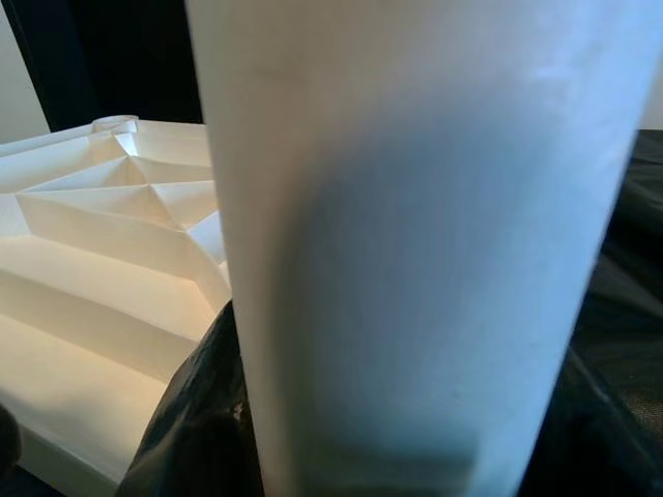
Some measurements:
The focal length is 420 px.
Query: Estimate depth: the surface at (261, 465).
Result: Close to 0.062 m.
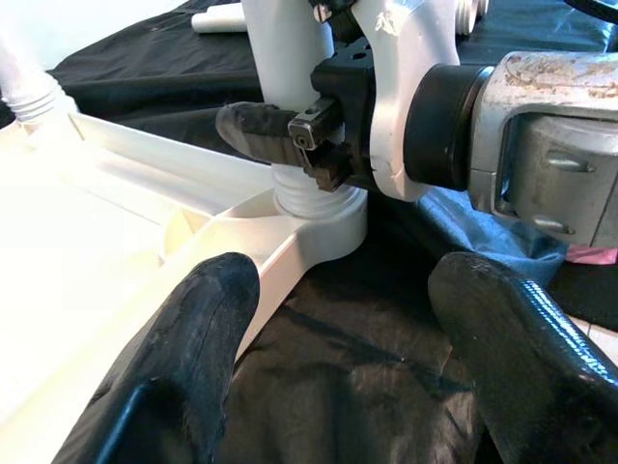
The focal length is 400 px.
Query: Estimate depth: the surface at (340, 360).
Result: Close to 0.168 m.
